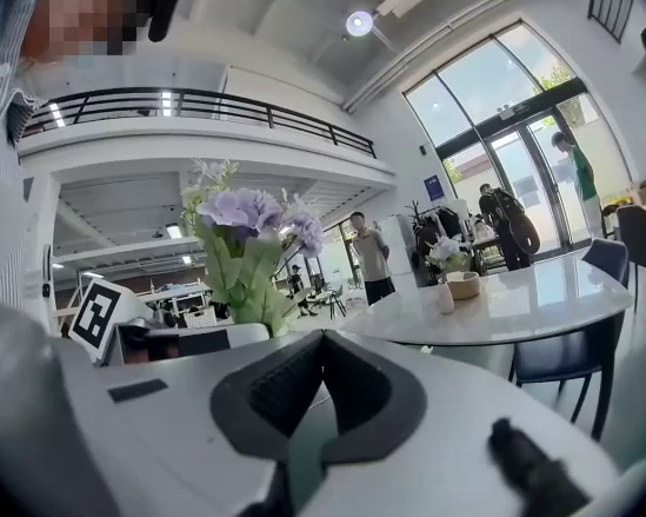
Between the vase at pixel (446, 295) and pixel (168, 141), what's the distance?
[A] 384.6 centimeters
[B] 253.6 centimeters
[B]

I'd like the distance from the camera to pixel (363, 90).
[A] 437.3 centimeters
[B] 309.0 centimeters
[B]

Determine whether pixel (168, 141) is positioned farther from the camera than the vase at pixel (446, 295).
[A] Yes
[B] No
[A]

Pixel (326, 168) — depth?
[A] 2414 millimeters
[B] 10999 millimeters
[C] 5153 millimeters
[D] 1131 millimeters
[A]

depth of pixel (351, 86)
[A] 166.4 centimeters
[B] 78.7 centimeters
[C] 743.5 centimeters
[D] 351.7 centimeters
[D]

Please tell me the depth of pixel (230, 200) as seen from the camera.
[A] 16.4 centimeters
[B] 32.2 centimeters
[A]

